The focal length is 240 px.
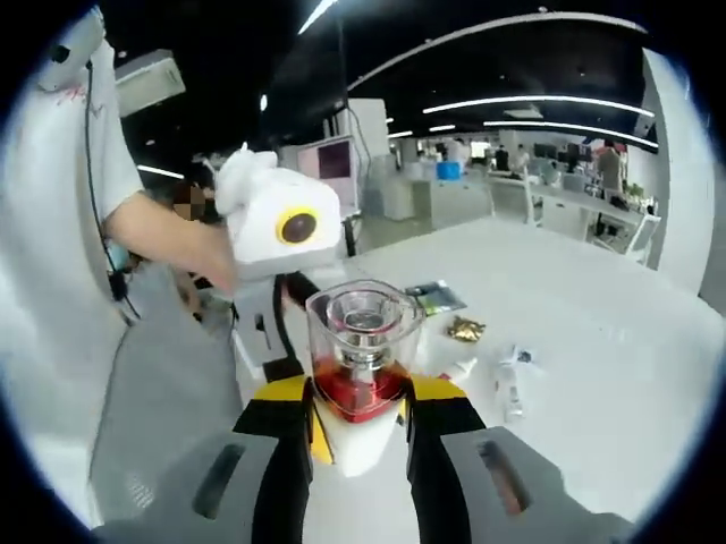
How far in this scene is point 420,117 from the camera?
4.767 meters

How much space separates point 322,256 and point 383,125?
4.969 m

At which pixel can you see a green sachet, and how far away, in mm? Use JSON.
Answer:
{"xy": [435, 297], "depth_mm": 483}

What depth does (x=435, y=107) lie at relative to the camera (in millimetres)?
4217

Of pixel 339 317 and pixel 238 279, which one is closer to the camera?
pixel 339 317

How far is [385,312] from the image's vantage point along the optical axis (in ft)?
0.311

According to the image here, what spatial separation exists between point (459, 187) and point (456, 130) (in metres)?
3.365

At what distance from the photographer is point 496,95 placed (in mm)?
3119

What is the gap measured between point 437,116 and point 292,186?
605.6cm

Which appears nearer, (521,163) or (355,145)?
(355,145)

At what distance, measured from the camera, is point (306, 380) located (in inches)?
4.03

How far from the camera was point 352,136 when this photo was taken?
2.069 feet

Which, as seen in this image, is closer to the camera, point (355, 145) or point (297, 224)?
point (297, 224)

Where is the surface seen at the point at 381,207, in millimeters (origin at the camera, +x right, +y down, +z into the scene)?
(384, -1122, 4058)

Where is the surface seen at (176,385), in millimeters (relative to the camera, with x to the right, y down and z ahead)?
(-242, 150, 223)

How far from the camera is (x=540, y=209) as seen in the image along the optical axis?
176.2cm

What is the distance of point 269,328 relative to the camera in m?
0.141

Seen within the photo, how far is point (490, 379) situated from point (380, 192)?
3.991 m
